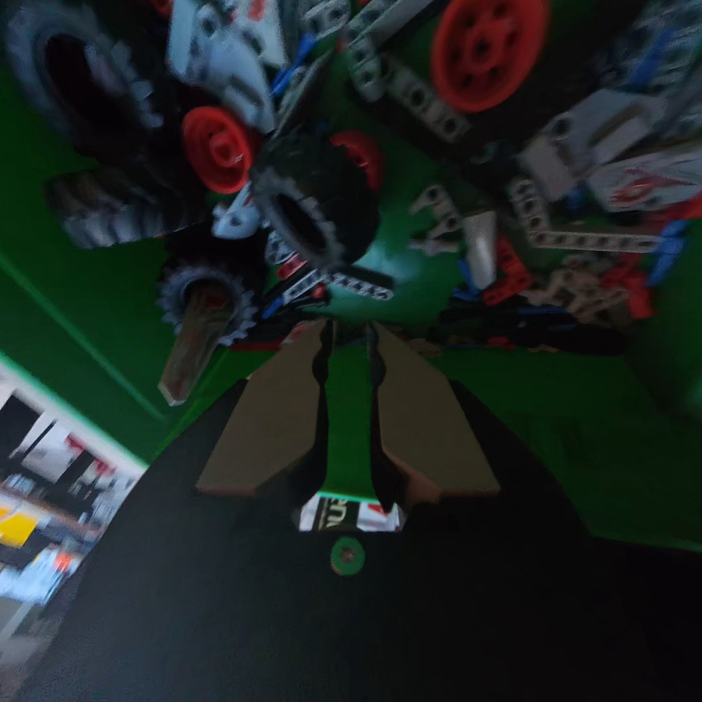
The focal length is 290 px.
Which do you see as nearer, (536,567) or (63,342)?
(536,567)

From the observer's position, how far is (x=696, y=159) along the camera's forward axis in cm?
10.0

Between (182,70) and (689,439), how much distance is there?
25.2 centimetres

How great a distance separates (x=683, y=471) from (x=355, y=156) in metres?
0.186

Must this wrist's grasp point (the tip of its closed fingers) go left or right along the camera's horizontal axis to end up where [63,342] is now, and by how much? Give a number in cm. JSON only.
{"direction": "left", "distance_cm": 13.2}

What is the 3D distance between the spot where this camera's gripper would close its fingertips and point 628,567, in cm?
24.0

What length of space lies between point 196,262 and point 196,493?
0.119 metres

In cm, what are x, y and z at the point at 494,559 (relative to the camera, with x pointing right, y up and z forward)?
(2.4, -3.5, 4.9)

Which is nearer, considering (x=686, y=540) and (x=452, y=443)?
(x=452, y=443)

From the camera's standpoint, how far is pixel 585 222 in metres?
0.128

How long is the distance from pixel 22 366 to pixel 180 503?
0.402 ft

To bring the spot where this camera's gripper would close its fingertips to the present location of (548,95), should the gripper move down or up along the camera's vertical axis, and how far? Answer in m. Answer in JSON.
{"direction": "up", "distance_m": 0.068}

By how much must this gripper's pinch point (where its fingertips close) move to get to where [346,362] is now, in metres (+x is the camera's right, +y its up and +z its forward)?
(-0.003, -0.023, 0.048)

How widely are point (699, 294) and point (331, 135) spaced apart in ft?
0.556

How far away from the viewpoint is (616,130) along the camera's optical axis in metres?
0.098

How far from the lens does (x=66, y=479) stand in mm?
1758

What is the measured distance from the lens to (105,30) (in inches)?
3.67

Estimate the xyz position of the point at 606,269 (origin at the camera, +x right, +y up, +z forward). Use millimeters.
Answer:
(119, 38, 137)

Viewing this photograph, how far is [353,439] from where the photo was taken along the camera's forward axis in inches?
6.48

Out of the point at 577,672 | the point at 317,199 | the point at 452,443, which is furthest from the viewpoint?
the point at 317,199

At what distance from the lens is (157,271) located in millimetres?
173

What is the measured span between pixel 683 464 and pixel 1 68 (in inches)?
12.25

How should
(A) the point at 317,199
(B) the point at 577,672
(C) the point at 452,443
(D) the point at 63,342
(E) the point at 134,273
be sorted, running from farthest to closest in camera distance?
(E) the point at 134,273 → (D) the point at 63,342 → (A) the point at 317,199 → (C) the point at 452,443 → (B) the point at 577,672

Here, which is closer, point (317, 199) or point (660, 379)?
point (317, 199)

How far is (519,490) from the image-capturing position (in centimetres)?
6.4

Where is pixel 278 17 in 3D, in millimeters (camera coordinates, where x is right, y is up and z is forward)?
(-24, 109, 96)

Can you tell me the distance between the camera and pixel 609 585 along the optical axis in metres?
0.050
